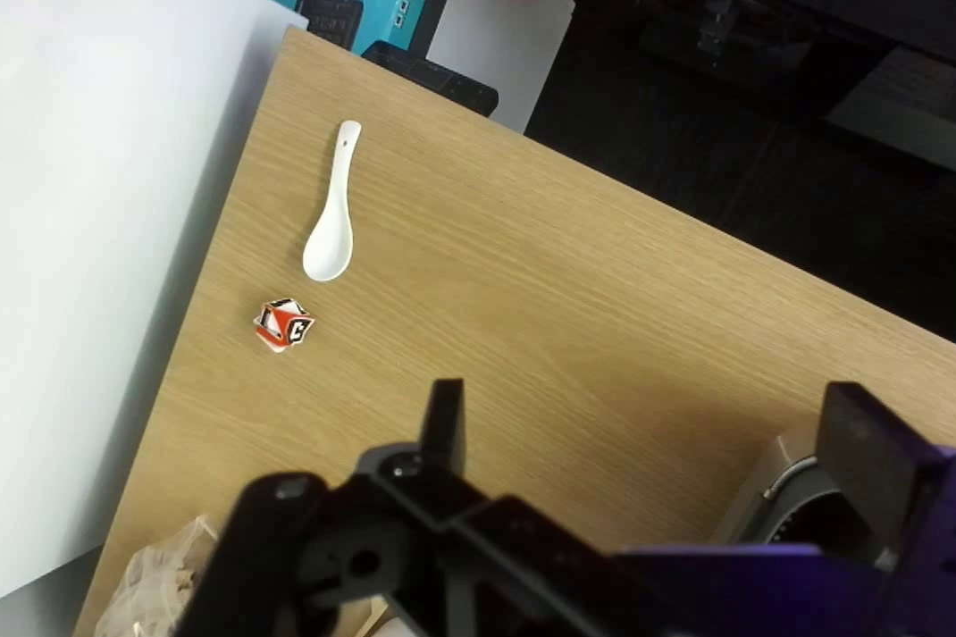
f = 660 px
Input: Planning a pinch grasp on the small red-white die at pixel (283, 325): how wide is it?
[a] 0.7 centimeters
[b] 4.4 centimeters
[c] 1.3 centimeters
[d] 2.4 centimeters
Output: [b] 4.4 centimeters
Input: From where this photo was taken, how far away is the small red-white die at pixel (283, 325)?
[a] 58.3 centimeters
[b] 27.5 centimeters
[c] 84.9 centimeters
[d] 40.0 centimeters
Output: [a] 58.3 centimeters
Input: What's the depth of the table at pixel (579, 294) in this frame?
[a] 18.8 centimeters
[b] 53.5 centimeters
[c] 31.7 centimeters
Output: [b] 53.5 centimeters
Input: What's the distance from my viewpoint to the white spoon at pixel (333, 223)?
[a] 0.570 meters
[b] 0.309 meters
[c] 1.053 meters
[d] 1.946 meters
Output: [a] 0.570 meters
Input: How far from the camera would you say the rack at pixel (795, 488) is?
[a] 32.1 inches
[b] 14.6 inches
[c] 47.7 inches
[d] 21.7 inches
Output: [b] 14.6 inches
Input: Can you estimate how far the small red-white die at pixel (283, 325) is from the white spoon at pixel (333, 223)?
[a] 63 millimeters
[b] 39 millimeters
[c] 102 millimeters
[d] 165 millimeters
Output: [c] 102 millimeters
